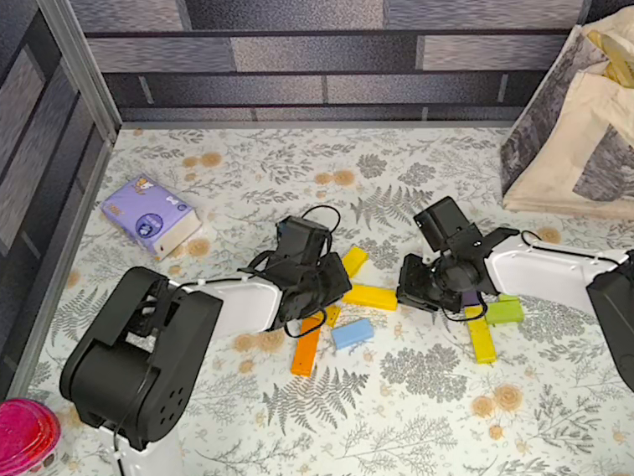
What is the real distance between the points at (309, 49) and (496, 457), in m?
0.756
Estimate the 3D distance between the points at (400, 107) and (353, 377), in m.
0.571
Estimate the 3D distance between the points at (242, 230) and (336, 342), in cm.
27.5
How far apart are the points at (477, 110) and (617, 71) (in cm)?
35.6
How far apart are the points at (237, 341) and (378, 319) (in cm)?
22.3
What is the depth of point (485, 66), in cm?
117.1
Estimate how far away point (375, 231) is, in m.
1.077
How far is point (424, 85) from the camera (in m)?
1.211
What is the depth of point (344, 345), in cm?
93.8
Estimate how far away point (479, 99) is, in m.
1.235
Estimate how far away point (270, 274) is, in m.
0.801
